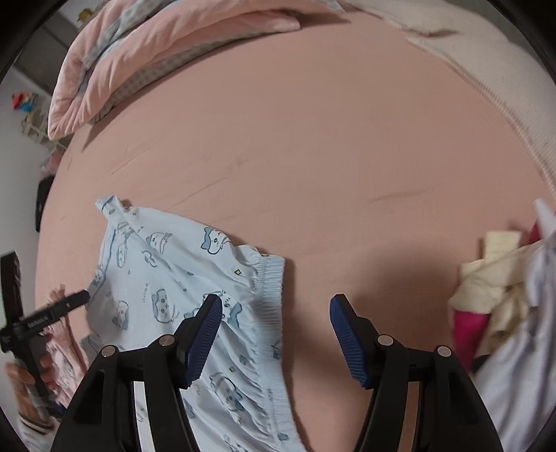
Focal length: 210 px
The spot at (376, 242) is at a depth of 156 millimetres.
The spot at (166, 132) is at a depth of 285 millimetres.
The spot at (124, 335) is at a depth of 196 millimetres.
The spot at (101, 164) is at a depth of 359 millimetres.
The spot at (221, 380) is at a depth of 142 millimetres.
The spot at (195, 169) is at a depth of 235 millimetres.
